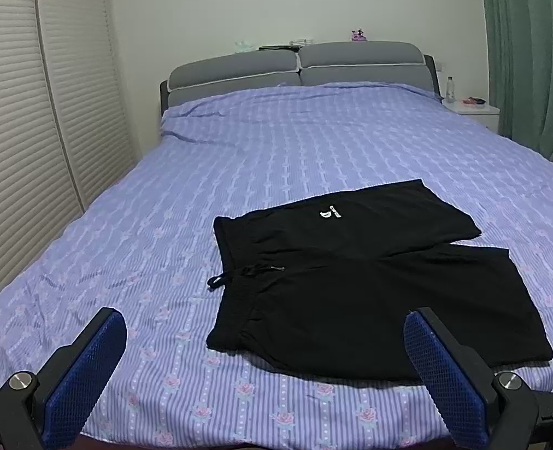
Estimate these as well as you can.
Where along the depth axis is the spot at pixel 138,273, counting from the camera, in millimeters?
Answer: Roughly 612 mm
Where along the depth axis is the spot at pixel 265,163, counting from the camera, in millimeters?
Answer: Roughly 1054 mm
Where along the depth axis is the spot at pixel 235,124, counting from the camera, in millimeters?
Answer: Roughly 1547 mm
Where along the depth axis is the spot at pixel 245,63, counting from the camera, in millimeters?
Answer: Roughly 2025 mm
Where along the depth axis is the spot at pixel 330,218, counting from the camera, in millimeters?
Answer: Roughly 656 mm
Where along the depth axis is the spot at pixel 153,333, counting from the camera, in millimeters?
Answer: Roughly 473 mm
